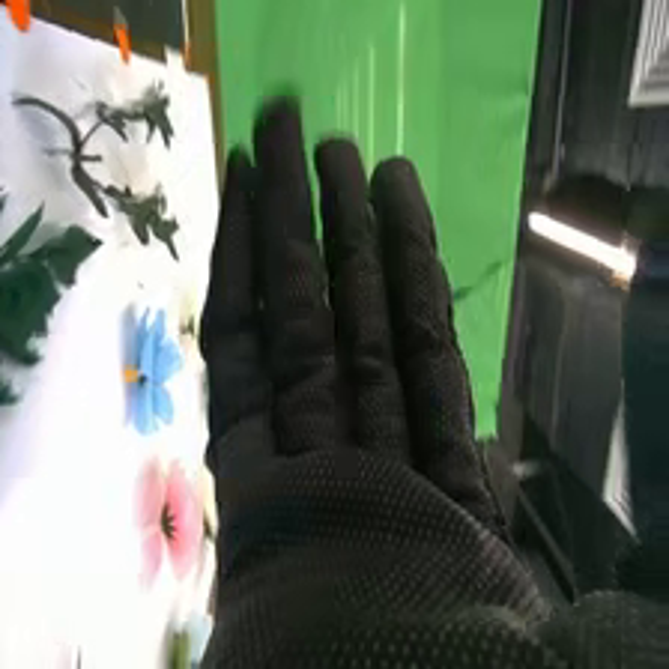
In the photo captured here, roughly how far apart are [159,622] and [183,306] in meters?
0.154

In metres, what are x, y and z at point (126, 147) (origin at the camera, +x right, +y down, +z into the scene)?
(-0.145, -0.072, 0.231)

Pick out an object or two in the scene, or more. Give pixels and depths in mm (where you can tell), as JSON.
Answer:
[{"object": "blue flower", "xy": [150, 371]}, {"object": "branching sprig", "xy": [79, 156], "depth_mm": 185}, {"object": "pink flower", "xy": [168, 521]}]

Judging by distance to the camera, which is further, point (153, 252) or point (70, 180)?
point (153, 252)

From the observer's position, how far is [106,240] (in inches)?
8.17

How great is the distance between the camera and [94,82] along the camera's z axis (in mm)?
199

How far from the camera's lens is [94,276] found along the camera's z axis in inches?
7.74

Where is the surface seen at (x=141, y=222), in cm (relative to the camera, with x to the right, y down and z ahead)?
(-14.6, -4.6, 24.9)

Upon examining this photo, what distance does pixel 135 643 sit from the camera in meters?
0.224

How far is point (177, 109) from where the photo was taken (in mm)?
318

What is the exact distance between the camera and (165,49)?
0.963 ft

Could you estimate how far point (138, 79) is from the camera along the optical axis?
24.7 centimetres

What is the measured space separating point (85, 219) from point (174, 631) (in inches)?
7.64

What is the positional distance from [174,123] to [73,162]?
14.3 cm

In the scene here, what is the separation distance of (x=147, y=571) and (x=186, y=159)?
0.721 feet

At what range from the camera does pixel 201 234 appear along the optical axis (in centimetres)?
37.6
